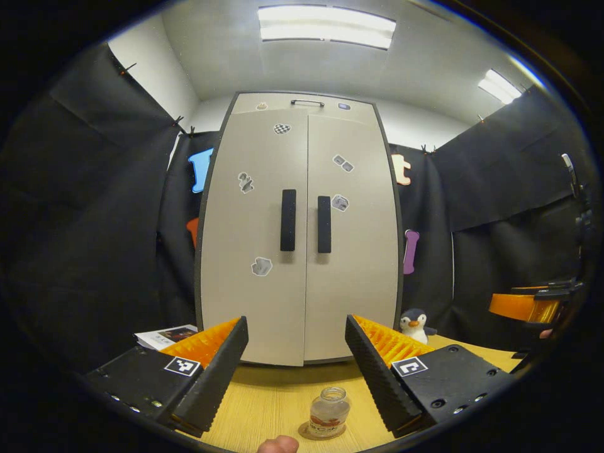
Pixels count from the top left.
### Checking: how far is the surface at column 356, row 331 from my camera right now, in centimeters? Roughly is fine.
11 centimeters.

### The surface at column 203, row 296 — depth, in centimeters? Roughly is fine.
35 centimeters.

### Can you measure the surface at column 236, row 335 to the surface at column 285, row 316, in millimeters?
267 millimeters.

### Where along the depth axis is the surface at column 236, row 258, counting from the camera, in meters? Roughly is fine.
0.37 meters.

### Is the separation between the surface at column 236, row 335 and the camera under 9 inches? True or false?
True.

